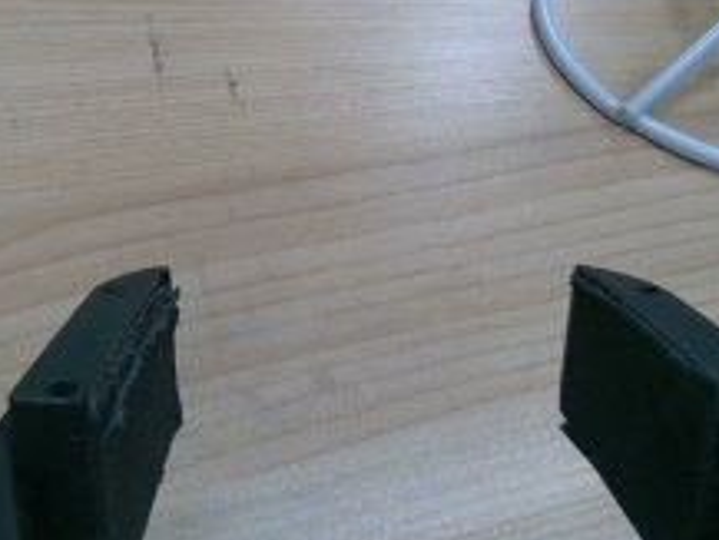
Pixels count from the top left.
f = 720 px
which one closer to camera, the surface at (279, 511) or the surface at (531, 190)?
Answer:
The surface at (279, 511), by the look of it.
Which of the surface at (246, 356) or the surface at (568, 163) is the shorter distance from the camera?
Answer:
Should be the surface at (246, 356).
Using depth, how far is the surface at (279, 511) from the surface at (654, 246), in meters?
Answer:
Straight line: 0.124 meters.
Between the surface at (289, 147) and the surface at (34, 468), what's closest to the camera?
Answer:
The surface at (34, 468), I think.
